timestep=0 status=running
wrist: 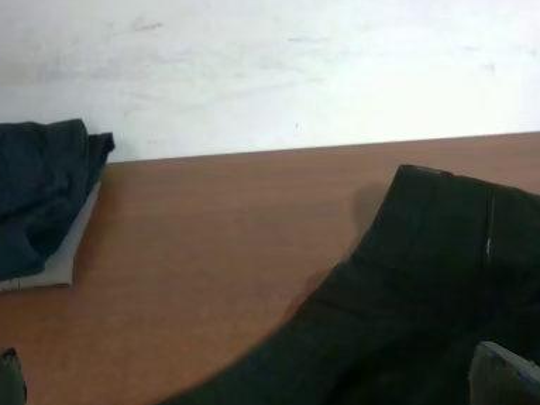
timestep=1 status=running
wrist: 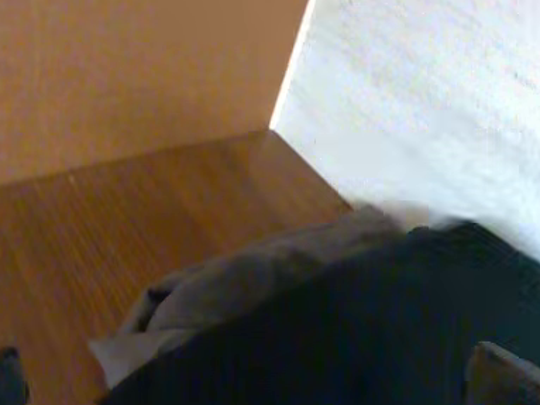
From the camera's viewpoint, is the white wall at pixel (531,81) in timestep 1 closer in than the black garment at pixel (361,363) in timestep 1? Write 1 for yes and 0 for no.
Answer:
0
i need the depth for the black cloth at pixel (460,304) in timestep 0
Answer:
364 millimetres
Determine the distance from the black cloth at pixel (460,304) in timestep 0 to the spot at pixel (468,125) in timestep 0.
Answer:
381 millimetres
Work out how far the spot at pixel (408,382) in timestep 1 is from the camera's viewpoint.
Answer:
216 millimetres
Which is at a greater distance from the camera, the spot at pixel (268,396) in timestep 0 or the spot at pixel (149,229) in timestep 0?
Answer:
the spot at pixel (149,229) in timestep 0
